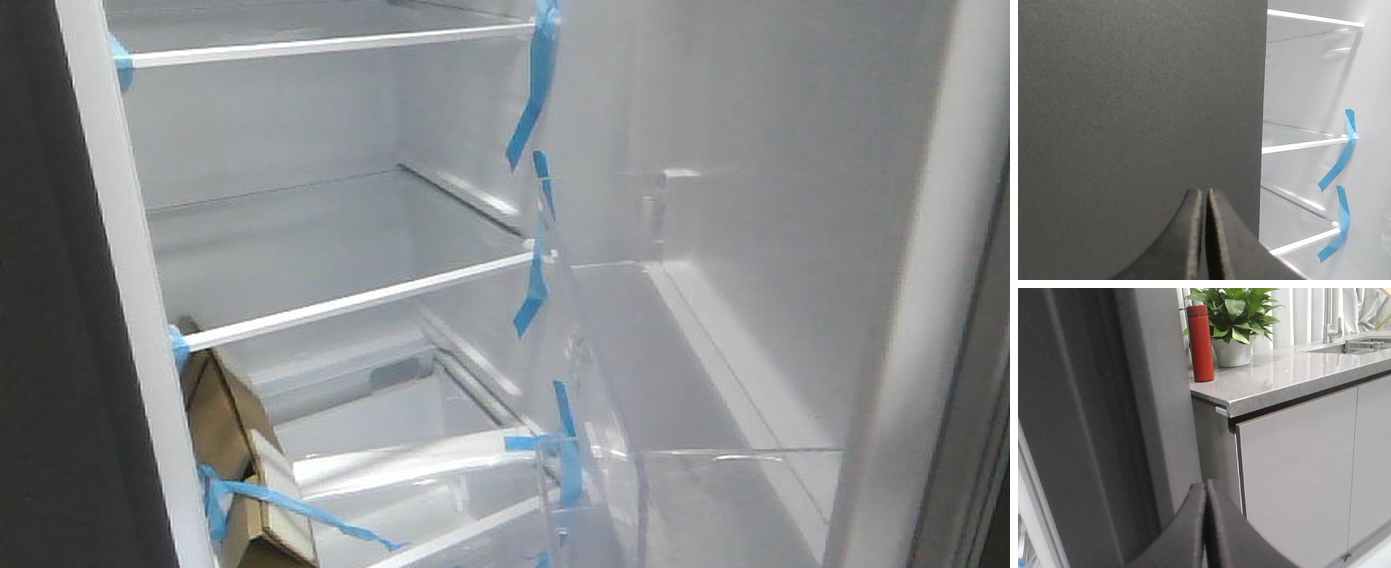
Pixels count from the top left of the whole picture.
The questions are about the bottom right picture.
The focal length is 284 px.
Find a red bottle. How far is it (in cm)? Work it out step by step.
Position in the image: (1200, 343)
Edge pixels: (1190, 344), (1211, 342)
Span in pixels = √((1211 − 1190)² + (344 − 342)²) = 21 px
True span ≈ 7.2 cm
Depth = focal length × true span ÷ span in pixels = 284 × 7.2 ÷ 21 = 97.4 cm
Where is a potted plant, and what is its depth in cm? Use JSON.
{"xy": [1234, 322], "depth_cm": 110.7}
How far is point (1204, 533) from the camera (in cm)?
9.2
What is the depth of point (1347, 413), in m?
1.029
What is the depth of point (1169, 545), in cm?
7.1
